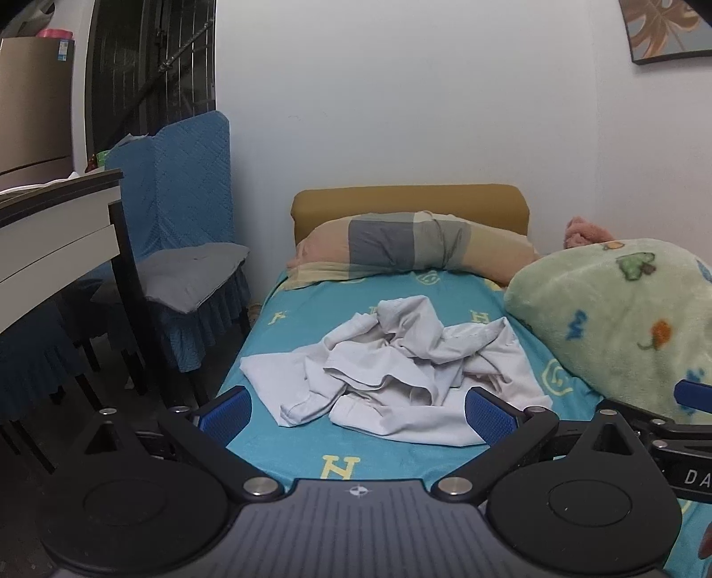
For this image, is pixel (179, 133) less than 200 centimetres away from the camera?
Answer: yes
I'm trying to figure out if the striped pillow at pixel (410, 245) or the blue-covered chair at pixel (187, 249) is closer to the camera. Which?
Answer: striped pillow
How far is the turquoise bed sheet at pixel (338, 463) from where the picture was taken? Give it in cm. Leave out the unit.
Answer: 33.9
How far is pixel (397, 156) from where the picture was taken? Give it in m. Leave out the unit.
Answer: 1.091
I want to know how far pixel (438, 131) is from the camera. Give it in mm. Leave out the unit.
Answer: 1039
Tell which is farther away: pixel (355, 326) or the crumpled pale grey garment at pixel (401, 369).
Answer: pixel (355, 326)
